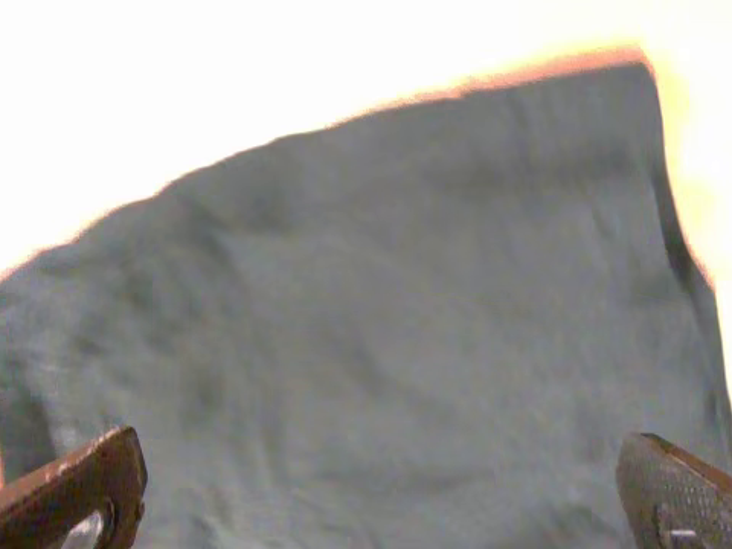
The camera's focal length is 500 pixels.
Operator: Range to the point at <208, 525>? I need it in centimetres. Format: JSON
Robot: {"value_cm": 36.7}
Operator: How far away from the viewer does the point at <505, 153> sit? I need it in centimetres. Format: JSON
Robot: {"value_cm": 25.5}
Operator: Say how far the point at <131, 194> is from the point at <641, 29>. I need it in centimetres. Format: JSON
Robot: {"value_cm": 34.2}
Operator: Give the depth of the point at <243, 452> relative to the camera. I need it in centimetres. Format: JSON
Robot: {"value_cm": 34.7}
